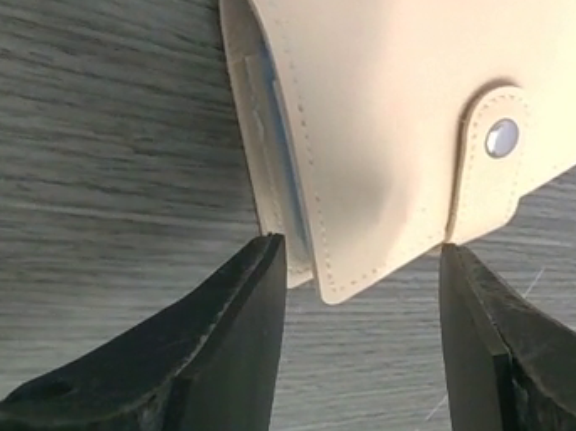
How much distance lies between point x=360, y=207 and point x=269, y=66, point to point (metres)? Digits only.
0.037
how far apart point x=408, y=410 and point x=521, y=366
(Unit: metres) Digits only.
0.156
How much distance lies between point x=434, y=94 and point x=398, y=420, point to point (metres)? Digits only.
0.116
